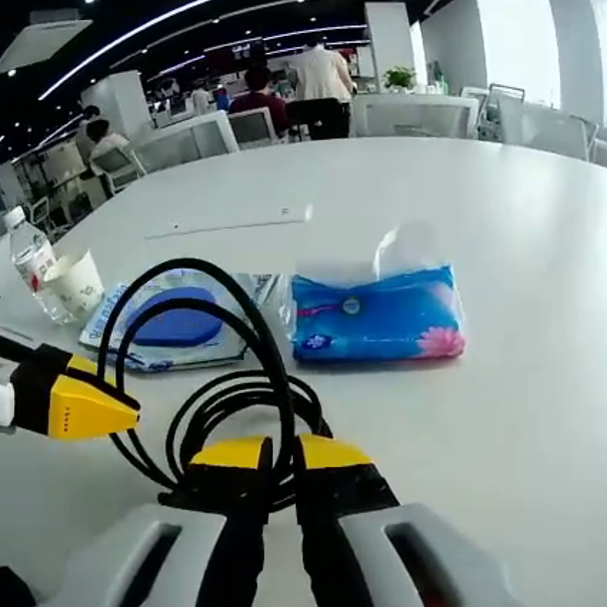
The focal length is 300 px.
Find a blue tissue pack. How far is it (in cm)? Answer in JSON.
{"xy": [403, 316], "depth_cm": 21.9}
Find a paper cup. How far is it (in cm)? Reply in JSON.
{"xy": [73, 280], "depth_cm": 30.4}
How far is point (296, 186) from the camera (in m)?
0.569
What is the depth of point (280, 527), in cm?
15.0
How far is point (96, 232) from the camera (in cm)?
67.2
